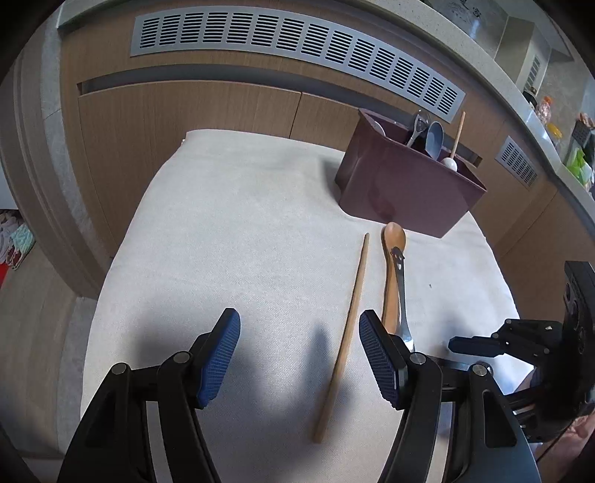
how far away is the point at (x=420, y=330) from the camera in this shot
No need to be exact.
18 centimeters
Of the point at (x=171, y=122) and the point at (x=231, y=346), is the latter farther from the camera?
no
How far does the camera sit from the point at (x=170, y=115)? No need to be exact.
29 centimeters
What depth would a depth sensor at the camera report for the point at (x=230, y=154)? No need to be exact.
28 centimeters
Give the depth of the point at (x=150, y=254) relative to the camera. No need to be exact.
16 centimeters
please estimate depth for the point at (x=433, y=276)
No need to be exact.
24 centimeters
